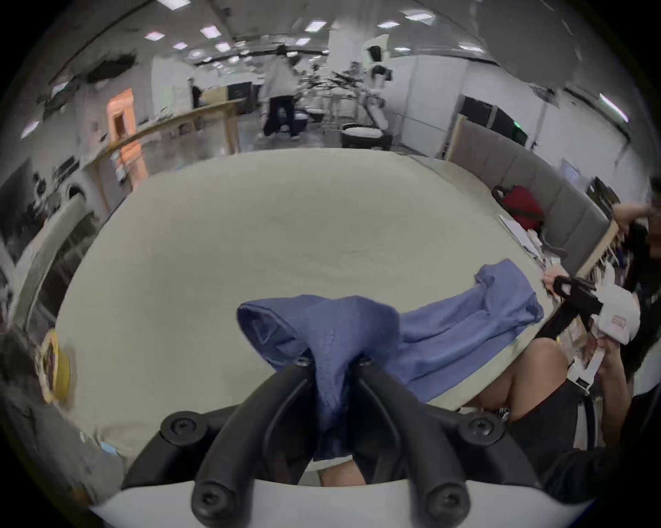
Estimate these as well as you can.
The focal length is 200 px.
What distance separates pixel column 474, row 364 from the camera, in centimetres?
About 23.3 cm
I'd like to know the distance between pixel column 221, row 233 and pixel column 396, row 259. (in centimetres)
About 41.2 cm
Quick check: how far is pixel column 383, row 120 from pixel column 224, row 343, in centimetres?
About 284.4 cm
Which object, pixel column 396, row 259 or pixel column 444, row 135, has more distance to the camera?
Pixel column 444, row 135
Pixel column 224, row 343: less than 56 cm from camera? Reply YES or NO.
YES
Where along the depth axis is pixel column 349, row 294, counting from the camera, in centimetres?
About 33.7 cm
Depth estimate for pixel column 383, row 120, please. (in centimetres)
About 206.8 cm
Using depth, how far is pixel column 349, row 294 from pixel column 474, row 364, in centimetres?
About 25.2 cm
